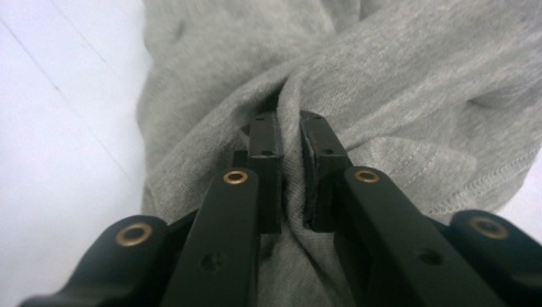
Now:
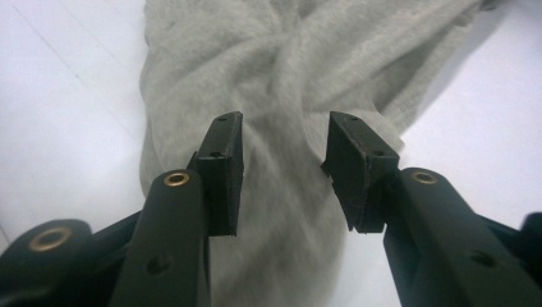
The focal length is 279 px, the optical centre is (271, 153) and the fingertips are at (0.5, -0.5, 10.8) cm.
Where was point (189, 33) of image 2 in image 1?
[208, 49]
